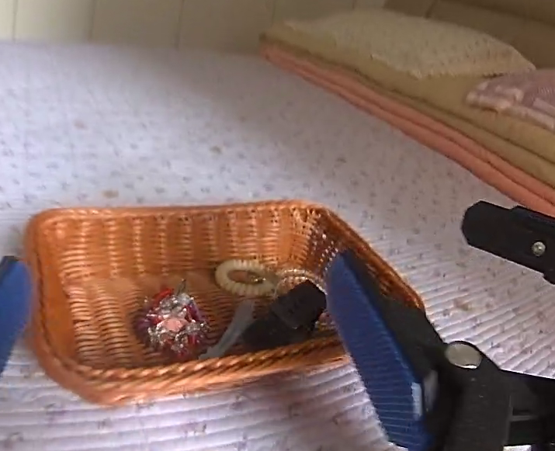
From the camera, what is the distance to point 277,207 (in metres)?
0.468

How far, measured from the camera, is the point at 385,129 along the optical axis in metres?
1.065

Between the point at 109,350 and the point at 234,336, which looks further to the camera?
the point at 234,336

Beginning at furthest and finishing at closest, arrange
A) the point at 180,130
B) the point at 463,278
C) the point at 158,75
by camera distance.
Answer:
the point at 158,75 > the point at 180,130 > the point at 463,278

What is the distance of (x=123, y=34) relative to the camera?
1.935 metres

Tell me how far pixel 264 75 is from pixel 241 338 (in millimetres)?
1104

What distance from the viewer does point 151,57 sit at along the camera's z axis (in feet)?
4.172

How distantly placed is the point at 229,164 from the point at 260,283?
0.313 metres

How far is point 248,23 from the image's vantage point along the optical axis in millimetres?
2176

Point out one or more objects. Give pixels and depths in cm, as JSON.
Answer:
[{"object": "jewelry", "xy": [173, 319], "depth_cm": 33.4}, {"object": "basket", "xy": [103, 237], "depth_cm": 38.7}]

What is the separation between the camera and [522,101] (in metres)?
0.821

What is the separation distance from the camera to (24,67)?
0.928 meters

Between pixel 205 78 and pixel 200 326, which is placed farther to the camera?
pixel 205 78

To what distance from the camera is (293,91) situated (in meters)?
1.213

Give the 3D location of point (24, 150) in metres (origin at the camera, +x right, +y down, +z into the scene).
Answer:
(-0.338, -0.093, 0.572)

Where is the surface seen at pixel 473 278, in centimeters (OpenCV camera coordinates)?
(24.2, 7.2, 55.2)

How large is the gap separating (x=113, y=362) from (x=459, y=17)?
5.436 ft

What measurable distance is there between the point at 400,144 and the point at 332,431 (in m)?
0.762
